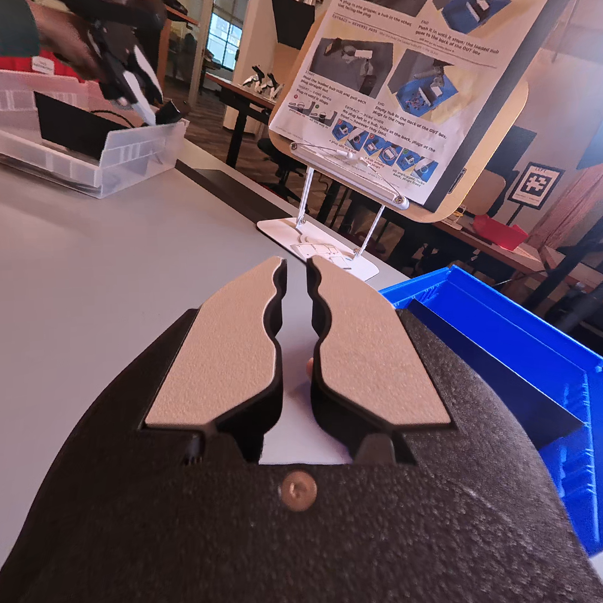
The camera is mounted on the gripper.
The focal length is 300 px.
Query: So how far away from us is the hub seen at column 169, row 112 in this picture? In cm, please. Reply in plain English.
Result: The depth of the hub seen at column 169, row 112 is 52.9 cm.
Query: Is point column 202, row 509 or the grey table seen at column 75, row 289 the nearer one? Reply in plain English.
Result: Between point column 202, row 509 and the grey table seen at column 75, row 289, the one more in the foreground is point column 202, row 509.
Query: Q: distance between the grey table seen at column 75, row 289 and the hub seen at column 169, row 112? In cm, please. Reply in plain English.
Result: The segment joining the grey table seen at column 75, row 289 and the hub seen at column 169, row 112 has a length of 41.4 cm.
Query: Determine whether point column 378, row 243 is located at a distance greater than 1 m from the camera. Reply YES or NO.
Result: YES
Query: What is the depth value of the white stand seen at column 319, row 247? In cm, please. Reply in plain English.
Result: Looking through the camera, the white stand seen at column 319, row 247 is about 56.5 cm away.
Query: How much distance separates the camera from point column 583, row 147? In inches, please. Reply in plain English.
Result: Relative to the camera, point column 583, row 147 sits at a depth of 135.5 in.
